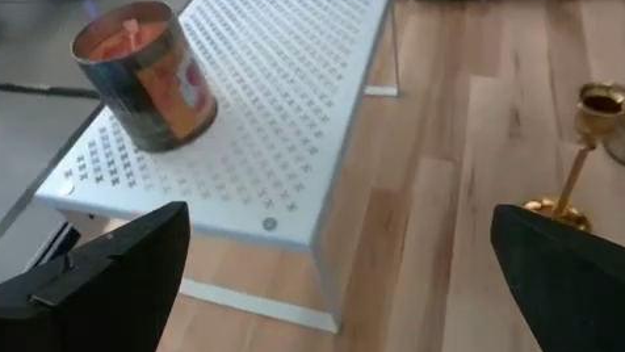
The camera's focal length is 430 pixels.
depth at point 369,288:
39 centimetres.
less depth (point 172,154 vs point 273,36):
Point 172,154.
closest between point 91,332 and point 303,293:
Point 91,332.
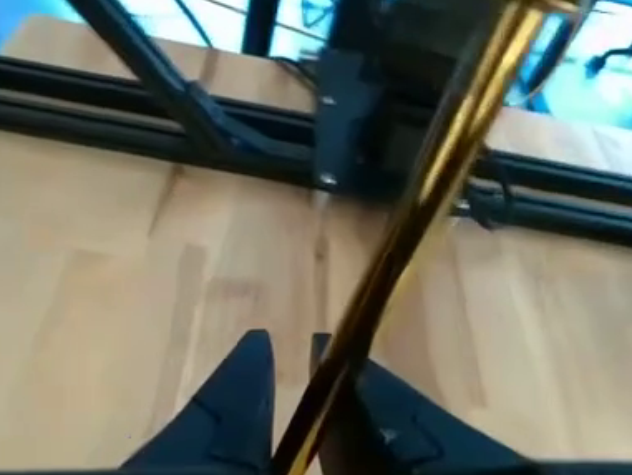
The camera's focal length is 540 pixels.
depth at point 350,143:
45 centimetres.
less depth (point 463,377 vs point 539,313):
Point 463,377.
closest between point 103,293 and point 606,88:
Point 103,293.
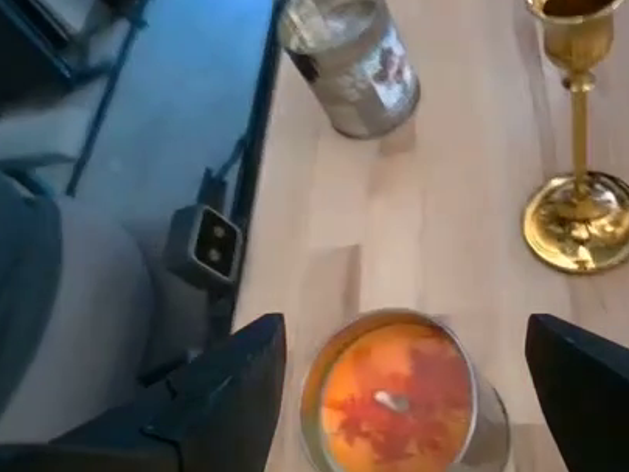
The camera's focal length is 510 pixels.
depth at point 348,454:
21 centimetres.
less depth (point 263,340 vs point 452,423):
Point 263,340.
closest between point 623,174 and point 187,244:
Point 623,174.
